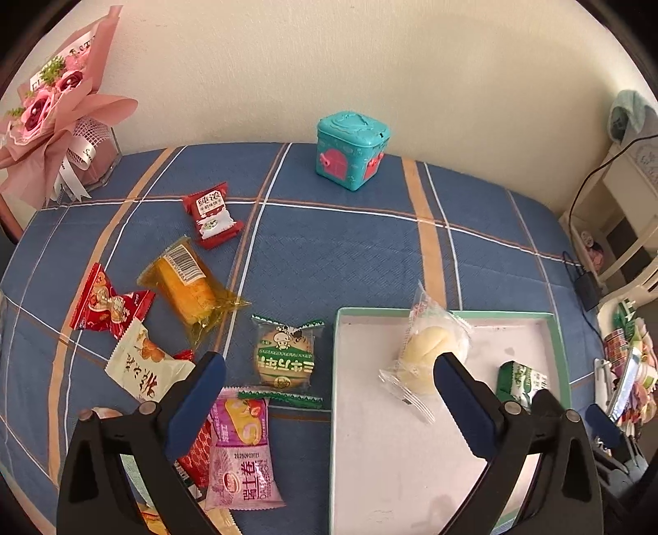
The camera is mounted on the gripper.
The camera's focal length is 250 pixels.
- depth of the teal toy box seen at (352, 150): 10.7 inches.
- the red packet seen at (211, 214) depth estimate: 10.0 inches.
- the orange cake seen at (187, 285) z-depth: 7.7 inches.
- straight-line distance the red packet seen at (211, 214) to the teal toy box seen at (352, 150): 7.1 inches.
- farther from viewpoint the green biscuit pack seen at (520, 380) vs the pink roll pack seen at (243, 448): The green biscuit pack.
- depth at the green cookie pack seen at (284, 358): 7.7 inches.
